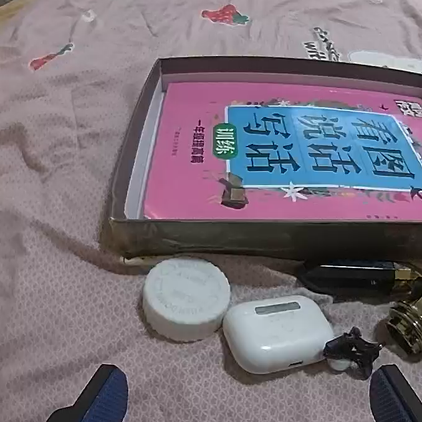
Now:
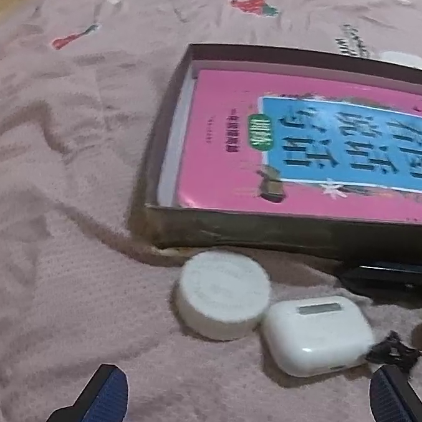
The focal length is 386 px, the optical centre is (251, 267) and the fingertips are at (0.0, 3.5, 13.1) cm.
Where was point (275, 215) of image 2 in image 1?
[237, 221]
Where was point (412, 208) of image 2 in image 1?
[375, 206]
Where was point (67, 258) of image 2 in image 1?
[42, 271]
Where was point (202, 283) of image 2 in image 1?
[164, 289]
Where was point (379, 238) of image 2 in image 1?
[340, 237]
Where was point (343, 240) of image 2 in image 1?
[303, 242]
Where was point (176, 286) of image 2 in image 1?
[141, 293]
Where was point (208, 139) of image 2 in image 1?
[174, 151]
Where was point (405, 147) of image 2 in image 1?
[370, 146]
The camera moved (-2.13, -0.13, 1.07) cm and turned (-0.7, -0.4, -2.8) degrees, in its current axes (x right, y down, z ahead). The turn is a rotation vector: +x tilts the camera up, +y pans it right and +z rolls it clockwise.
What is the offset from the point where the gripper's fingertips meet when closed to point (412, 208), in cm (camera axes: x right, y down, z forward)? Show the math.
Match in image 1: (375, 206)
Lens distortion: too large to triangulate
Depth by eye ~ 25.5 cm
Right of the camera ~ 11.5 cm
Down from the camera ~ -4.2 cm
Offset = (right, down, depth) - fingertips = (11.5, -4.2, 25.5) - (0.0, 3.5, 13.1) = (11.5, -7.7, 12.4) cm
Between the fingers? no
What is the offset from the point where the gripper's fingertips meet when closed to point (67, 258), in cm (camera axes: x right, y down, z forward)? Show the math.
Match in image 1: (42, 271)
Lens distortion: too large to triangulate
Depth by eye ~ 20.4 cm
Right of the camera ~ -10.6 cm
Down from the camera ~ -0.6 cm
Offset = (right, down, depth) - fingertips = (-10.6, -0.6, 20.4) - (0.0, 3.5, 13.1) = (-10.6, -4.1, 7.3) cm
Between the fingers? no
